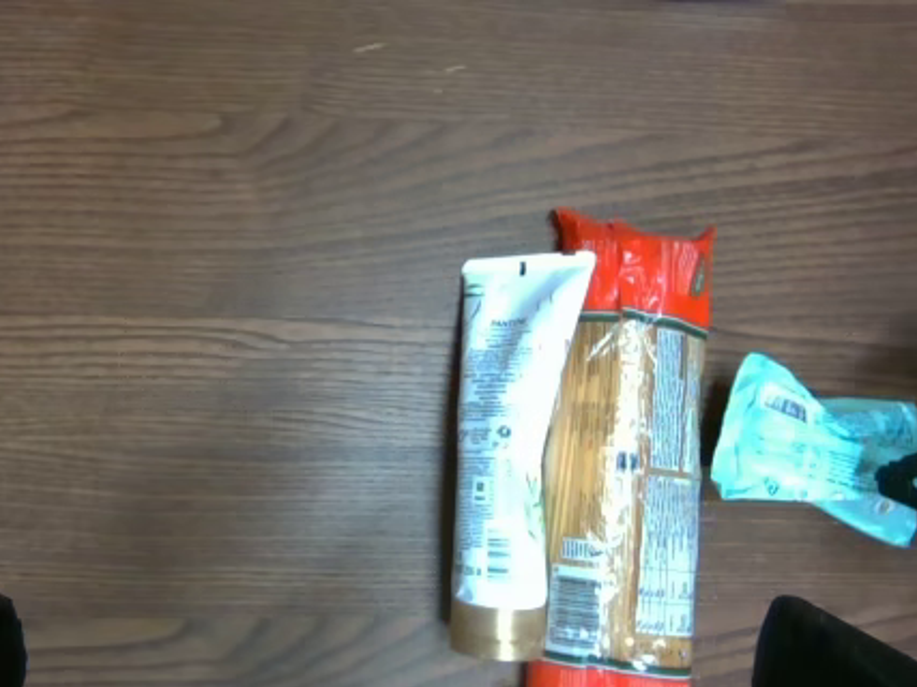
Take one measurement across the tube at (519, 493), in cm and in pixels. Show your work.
Physical span ~ 20.8 cm
Opposite edges: (514, 660), (528, 257)
Apparent span = sqrt((528 - 514)**2 + (660 - 257)**2) = 403 px
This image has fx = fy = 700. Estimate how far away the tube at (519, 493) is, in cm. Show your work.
Depth = focal length * physical span / apparent span = 700 * 20.8 / 403 = 36.1 cm
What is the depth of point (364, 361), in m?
0.39
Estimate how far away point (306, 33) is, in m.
0.41
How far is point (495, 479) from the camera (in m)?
0.34
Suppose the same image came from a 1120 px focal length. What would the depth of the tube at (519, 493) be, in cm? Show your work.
Depth = focal length * physical span / apparent span = 1120 * 20.8 / 403 = 57.8 cm
